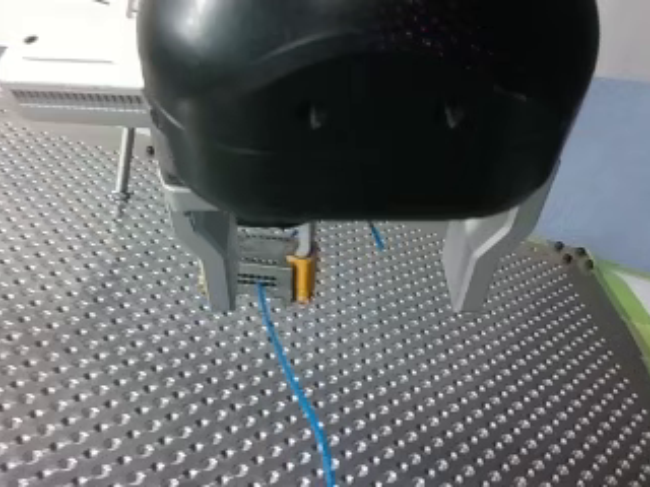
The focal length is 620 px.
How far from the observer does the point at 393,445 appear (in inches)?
17.18

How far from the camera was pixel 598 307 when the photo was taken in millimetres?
706

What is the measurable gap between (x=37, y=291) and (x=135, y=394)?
124 millimetres

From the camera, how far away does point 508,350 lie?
0.58 m

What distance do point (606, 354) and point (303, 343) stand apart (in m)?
0.32

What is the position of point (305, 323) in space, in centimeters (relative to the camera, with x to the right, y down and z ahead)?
(-1.7, 6.9, 52.5)

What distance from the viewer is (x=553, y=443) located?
49.0 centimetres

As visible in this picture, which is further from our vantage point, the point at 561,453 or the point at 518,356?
the point at 518,356

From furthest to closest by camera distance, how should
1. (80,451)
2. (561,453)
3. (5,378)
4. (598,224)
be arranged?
1. (598,224)
2. (561,453)
3. (5,378)
4. (80,451)

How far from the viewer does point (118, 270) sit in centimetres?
51.0

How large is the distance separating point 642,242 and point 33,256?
79.6cm

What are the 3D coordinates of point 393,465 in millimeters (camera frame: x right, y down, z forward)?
(46, 152, 420)

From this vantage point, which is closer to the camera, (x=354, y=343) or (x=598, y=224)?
(x=354, y=343)

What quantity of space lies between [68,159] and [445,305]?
417 mm

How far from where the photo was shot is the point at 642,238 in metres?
0.90

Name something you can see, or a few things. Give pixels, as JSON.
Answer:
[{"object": "cable", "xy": [295, 386]}, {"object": "grey connector", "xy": [267, 266]}]

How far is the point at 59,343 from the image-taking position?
42.4 centimetres

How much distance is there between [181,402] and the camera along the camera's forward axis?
0.41 metres
